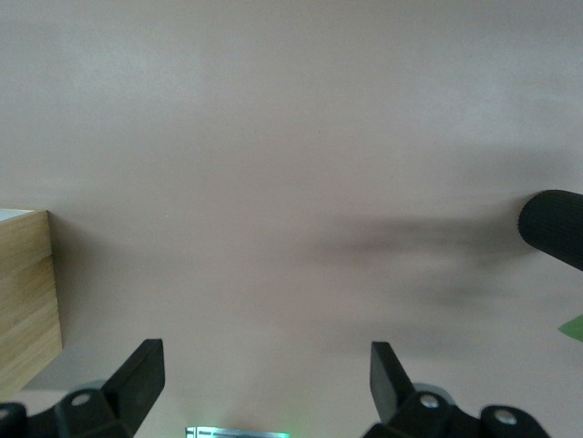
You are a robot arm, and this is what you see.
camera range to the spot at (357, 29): 48.2 centimetres.
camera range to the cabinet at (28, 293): 52.7 centimetres.
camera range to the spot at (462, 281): 57.5 centimetres.
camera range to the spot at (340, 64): 49.5 centimetres.
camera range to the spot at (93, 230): 56.3 centimetres.
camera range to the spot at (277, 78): 50.1 centimetres.
